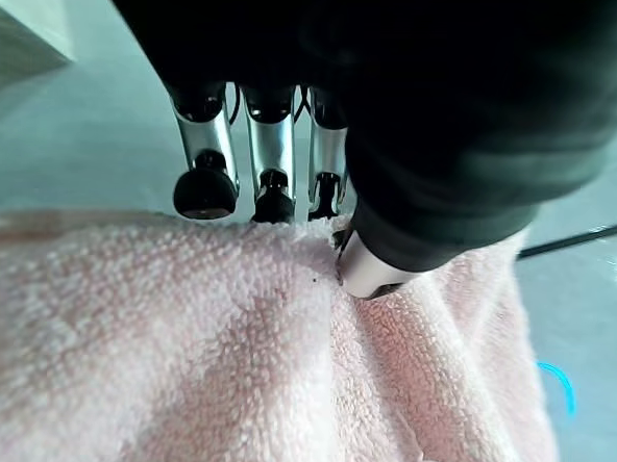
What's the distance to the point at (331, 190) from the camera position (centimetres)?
14.0 cm.
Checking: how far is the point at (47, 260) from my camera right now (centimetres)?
12.1 cm.
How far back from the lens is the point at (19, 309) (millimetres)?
115 mm.
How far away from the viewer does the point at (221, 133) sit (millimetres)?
134 mm.
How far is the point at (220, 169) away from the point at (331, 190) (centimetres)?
4.7 cm.
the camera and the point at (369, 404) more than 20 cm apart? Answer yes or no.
No.
